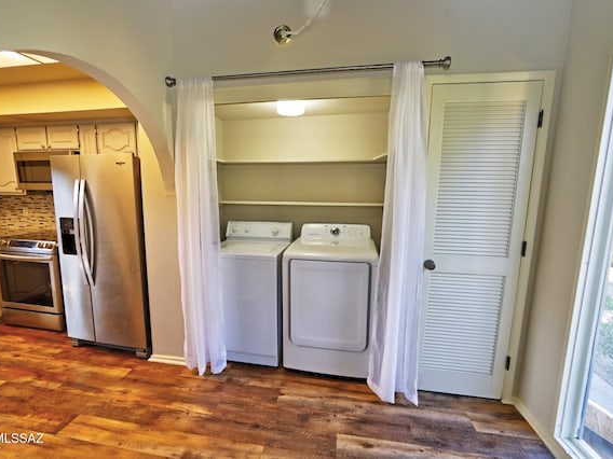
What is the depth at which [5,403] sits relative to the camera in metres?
1.92

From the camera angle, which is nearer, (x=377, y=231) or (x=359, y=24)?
(x=359, y=24)

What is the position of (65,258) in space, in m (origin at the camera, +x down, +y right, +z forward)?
(0.26, -2.21, 2.51)

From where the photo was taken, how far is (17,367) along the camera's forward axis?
2.30 metres

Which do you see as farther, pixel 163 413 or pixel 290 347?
pixel 290 347

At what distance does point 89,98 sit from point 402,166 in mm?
2612

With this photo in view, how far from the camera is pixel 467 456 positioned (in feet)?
5.46

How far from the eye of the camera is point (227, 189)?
2.98 meters

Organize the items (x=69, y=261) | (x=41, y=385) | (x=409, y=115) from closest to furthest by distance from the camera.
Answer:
(x=409, y=115)
(x=41, y=385)
(x=69, y=261)

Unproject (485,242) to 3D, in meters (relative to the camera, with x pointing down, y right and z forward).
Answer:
(0.09, 1.19, 1.95)

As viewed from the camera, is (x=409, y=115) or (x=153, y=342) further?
(x=153, y=342)

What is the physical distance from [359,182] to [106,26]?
2.16 metres

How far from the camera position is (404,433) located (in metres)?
1.80

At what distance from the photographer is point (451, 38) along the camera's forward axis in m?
1.82

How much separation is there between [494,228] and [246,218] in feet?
7.10

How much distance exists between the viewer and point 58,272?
2.77m

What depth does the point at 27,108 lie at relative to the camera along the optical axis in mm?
2454

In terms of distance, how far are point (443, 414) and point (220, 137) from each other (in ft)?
9.79

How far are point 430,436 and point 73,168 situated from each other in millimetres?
3325

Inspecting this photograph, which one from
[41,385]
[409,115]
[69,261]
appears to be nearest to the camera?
[409,115]

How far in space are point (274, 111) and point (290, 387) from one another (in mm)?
2341

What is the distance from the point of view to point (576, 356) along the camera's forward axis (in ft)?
5.28

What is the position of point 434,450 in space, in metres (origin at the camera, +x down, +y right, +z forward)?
(1.29, 0.74, 1.69)
